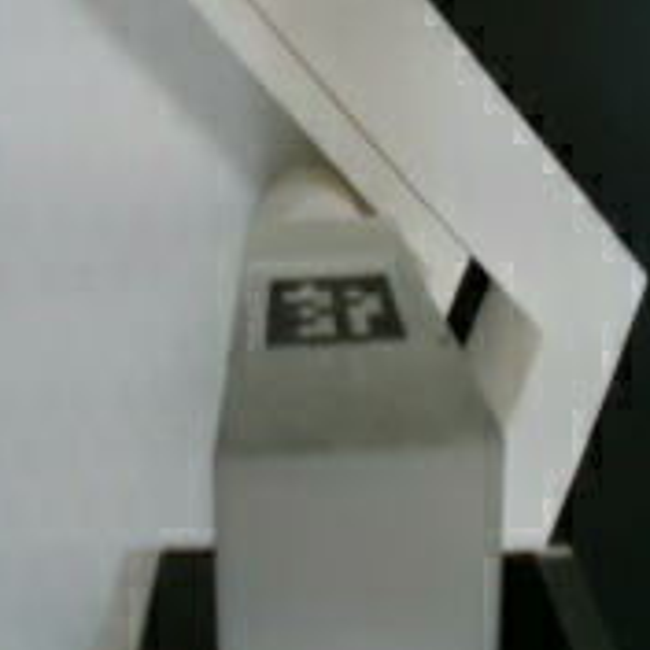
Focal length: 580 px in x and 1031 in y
camera to point (463, 308) distance pls
(A) 25.9 cm (B) 16.5 cm
B
checking depth order, point (644, 452) or point (46, 134) nearer the camera?
(A) point (46, 134) (B) point (644, 452)
A
What is the depth value of point (504, 297)?
(A) 15.1 cm (B) 30.4 cm
A
need distance point (46, 134) to point (644, 452)
(A) 27.8 cm (B) 64.6 cm (C) 18.3 cm (D) 42.4 cm
C
Which is closest to the camera between point (374, 577) and point (223, 90)?
(A) point (374, 577) (B) point (223, 90)
A
How far away from the viewer does point (518, 204) sit?
(A) 21.2 cm (B) 13.6 cm
B
How long would a straight line from point (518, 204) to point (374, 577) be?
(A) 6.3 cm (B) 8.8 cm
B
